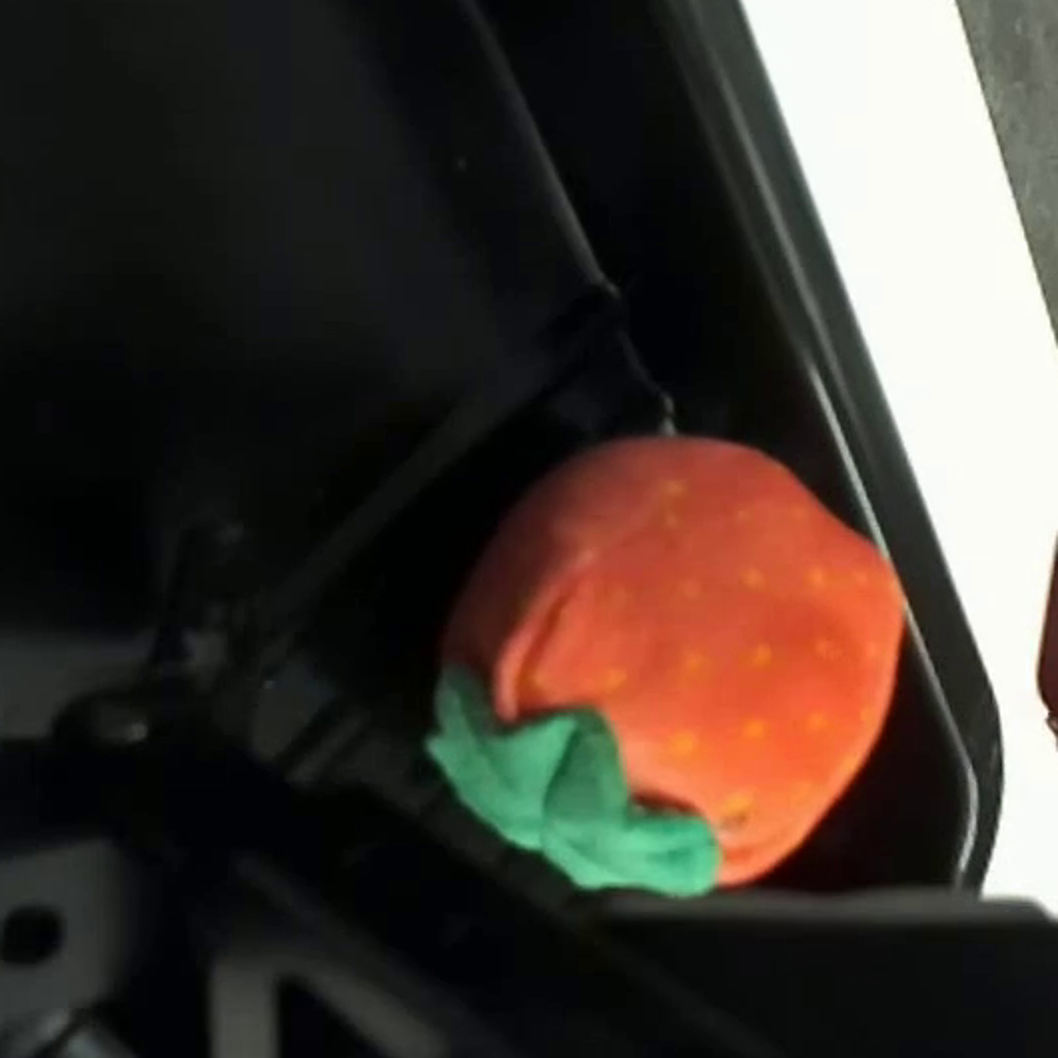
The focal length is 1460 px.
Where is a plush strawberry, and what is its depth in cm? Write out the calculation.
Pixel: (679, 611)
Edge pixels: (486, 552), (849, 781)
Apparent size = sqrt((849 - 486)^2 + (781 - 552)^2) = 429 px
Actual size ≈ 4.8 cm
Distance from the camera = focal length * actual size / apparent size = 1460 * 4.8 / 429 = 16.3 cm
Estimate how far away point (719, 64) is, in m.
0.17
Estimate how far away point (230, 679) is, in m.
0.13
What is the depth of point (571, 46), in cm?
17.4
